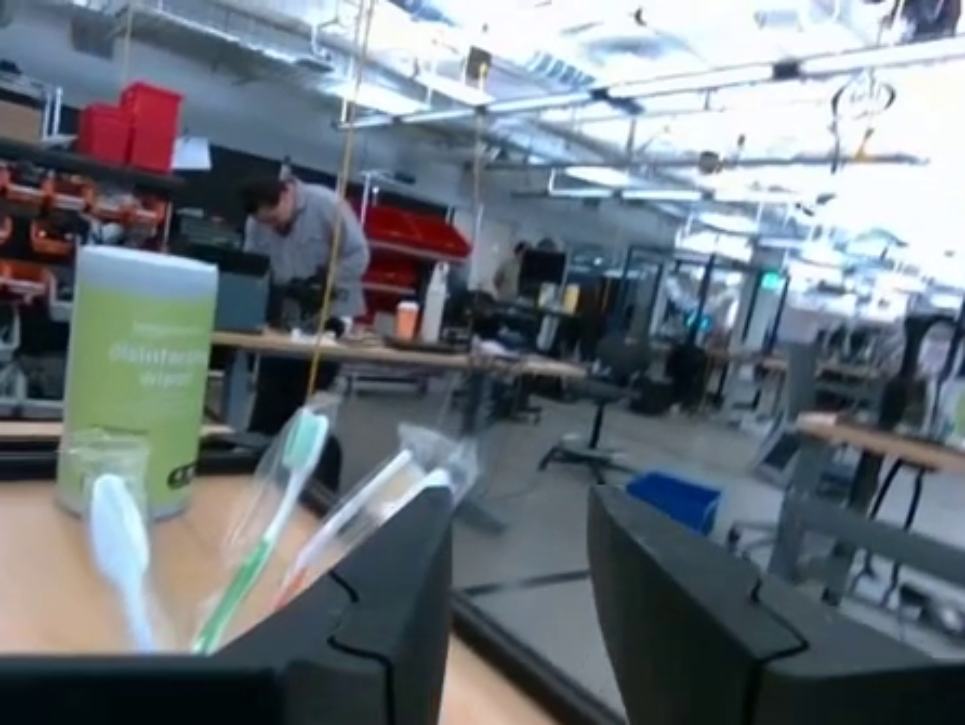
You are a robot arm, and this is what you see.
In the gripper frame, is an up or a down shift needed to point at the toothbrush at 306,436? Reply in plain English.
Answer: In the tool frame, pointing straight at the toothbrush at 306,436 requires the gripper to move down.
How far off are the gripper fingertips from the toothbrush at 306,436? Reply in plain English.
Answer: The toothbrush at 306,436 sits 23.9 centimeters from the gripper's fingertips.
